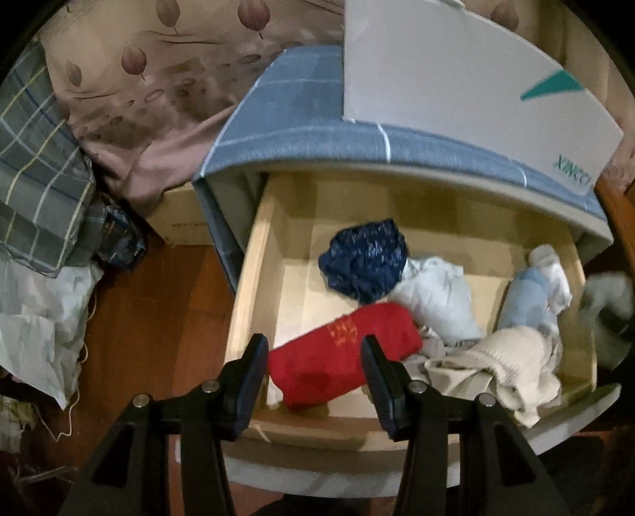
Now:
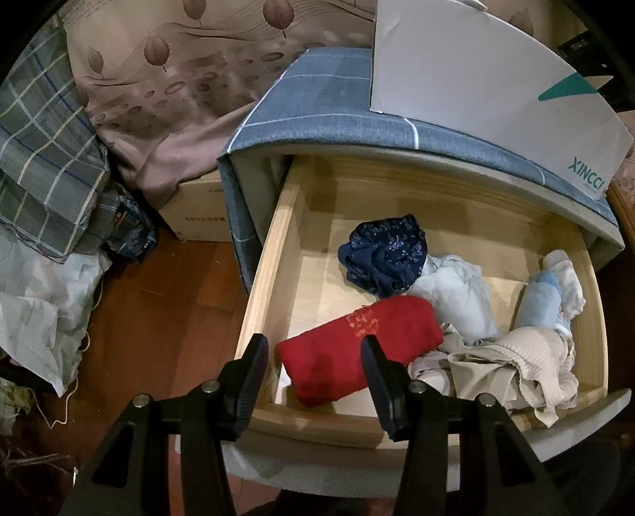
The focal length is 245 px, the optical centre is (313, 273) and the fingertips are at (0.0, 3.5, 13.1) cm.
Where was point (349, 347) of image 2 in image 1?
[331, 355]
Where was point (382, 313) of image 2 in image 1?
[361, 321]
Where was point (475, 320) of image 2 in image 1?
[456, 321]
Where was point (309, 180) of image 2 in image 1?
[287, 188]
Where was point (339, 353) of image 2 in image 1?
[322, 360]
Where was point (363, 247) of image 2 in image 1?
[342, 255]
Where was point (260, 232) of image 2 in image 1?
[241, 243]
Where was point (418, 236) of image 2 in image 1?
[398, 241]
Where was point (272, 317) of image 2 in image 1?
[257, 327]
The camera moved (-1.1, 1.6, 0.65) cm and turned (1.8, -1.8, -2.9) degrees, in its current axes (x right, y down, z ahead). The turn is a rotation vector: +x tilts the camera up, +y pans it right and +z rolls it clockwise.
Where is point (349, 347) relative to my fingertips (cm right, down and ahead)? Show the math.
Match in image 1: (331, 355)
Lens distortion: small
Corrected for the turn = (331, 355) rotated by (-1.8, 1.8, 2.9) degrees = (335, 365)
Disparity in y = 365 - 347 = 18 px
Pixels from centre = 365 - 273 = 92 px
Depth = (focal length * move down - pixels from centre * move ahead) / disparity = (245 * 1.6 - 92 * 0.65) / 18 = (392 - 59.8) / 18 = 332.2 / 18 = 18.5 cm
Right of the camera ~ 2.8 cm
Down from the camera ~ 5.8 cm
Offset = (right, down, depth) - fingertips = (2.8, 5.8, 18.5) - (0.0, 3.5, 13.1) = (2.8, 2.3, 5.4) cm
If I closed now, would that point be between the fingertips? no
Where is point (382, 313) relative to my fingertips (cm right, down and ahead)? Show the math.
Match in image 1: (361, 321)
Lens distortion: small
Corrected for the turn = (361, 321) rotated by (-1.8, 1.8, 2.9) degrees = (367, 332)
Disparity in y = 332 - 313 = 19 px
Pixels from centre = 332 - 273 = 59 px
Depth = (focal length * move down - pixels from centre * move ahead) / disparity = (245 * 1.6 - 59 * 0.65) / 19 = (392 - 38.35) / 19 = 353.65 / 19 = 18.6 cm
Right of the camera ~ 5.4 cm
Down from the camera ~ 3.2 cm
Offset = (right, down, depth) - fingertips = (5.4, 3.2, 18.6) - (0.0, 3.5, 13.1) = (5.4, -0.3, 5.5) cm
If I closed now, would that point be between the fingertips? no
